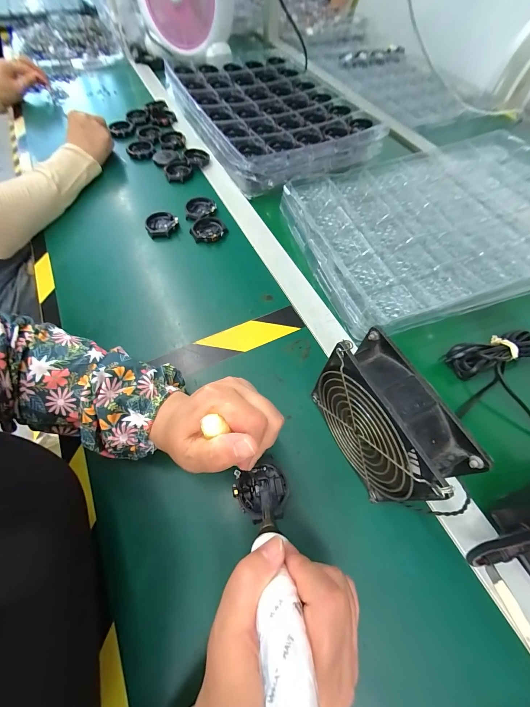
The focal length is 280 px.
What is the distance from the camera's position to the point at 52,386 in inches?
9.34

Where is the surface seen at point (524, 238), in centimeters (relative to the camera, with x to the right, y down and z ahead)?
(37.1, -16.5, 39.7)

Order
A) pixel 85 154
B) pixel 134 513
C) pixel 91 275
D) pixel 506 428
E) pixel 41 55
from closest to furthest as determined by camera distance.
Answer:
pixel 134 513 → pixel 506 428 → pixel 91 275 → pixel 85 154 → pixel 41 55

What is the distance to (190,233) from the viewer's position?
43.8cm

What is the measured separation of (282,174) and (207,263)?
22.8cm

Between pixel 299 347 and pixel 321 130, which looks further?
pixel 321 130

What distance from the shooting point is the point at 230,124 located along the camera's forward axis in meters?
0.541

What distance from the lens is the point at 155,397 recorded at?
0.778ft

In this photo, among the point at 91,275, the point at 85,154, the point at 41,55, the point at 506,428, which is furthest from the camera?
the point at 41,55

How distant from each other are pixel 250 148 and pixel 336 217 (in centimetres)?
21.7

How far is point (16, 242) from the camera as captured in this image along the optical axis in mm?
413

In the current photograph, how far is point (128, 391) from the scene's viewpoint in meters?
0.229

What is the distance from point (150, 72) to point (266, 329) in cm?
100.4

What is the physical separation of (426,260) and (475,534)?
0.332m

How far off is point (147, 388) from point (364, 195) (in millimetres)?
460

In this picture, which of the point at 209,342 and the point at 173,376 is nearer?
the point at 173,376

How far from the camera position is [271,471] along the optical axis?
0.273m

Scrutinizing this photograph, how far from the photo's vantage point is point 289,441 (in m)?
0.291

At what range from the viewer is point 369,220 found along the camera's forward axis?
43.8 centimetres

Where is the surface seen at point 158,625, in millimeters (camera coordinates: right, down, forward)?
(-83, 213, 216)

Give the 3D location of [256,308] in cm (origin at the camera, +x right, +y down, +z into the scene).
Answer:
(-1.1, -6.0, 37.2)

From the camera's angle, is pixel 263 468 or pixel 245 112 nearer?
pixel 263 468

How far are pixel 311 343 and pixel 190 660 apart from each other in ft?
0.987
